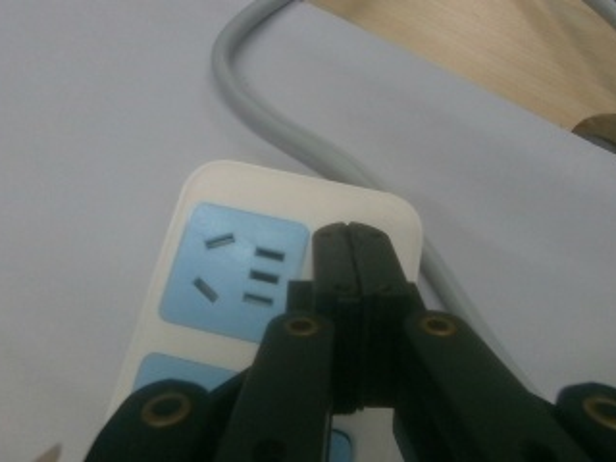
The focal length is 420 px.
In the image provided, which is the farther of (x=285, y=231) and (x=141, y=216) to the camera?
(x=141, y=216)

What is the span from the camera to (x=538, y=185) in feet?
0.51

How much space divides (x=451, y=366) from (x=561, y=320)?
10.3cm

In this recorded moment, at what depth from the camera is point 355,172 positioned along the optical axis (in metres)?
0.15

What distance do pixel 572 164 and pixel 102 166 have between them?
0.582ft

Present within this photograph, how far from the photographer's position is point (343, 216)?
0.12m

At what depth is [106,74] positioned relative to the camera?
16.7 cm

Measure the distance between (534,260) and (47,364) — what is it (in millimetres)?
169

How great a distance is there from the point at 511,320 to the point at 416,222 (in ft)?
0.18

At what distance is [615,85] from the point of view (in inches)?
7.64

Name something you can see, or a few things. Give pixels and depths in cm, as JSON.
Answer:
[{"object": "power strip", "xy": [220, 280], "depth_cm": 11.4}]

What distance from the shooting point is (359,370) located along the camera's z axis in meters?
0.08

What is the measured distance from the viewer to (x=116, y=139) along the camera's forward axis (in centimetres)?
15.9

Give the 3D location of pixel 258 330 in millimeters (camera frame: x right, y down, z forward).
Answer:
(-13, 26, 110)

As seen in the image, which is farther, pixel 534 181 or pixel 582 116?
pixel 582 116

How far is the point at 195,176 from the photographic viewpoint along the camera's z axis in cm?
12.4

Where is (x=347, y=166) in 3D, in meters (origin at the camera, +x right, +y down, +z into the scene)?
(0.014, -0.023, 0.152)
